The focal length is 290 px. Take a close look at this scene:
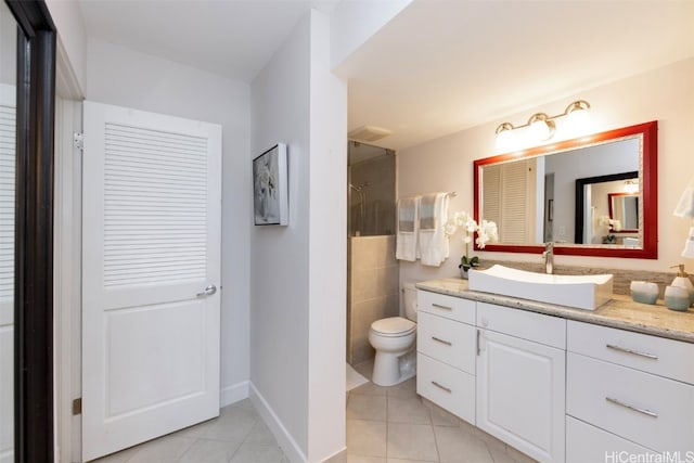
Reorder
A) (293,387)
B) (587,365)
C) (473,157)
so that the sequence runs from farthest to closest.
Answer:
(473,157) → (293,387) → (587,365)

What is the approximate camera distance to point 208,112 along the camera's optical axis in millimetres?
1989

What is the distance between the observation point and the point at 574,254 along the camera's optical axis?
1815 millimetres

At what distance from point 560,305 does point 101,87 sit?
9.03ft

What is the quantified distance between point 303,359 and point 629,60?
2224 mm

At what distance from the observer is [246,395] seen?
6.96 ft

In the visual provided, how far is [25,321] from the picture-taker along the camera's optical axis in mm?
1032

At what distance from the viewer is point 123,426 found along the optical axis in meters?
1.61

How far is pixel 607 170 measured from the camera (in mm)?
1709

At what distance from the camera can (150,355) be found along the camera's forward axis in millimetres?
1688

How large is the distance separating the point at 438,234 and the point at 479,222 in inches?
13.5

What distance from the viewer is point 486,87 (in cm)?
170

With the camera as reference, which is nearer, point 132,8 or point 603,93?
point 132,8

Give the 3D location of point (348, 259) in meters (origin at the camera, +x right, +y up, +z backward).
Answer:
(0.02, -0.26, -2.65)

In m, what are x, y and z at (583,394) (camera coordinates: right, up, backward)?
(1.07, -0.73, -1.29)

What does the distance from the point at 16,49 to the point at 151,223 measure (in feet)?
3.03

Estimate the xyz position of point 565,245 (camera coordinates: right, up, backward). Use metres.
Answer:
(1.42, -0.09, -1.86)

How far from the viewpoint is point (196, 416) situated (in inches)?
71.5

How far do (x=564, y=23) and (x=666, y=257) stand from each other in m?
1.31

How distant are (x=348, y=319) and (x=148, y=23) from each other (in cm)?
248

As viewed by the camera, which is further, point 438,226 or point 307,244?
point 438,226

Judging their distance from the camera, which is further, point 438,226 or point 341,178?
point 438,226

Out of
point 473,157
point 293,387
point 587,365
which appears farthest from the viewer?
point 473,157
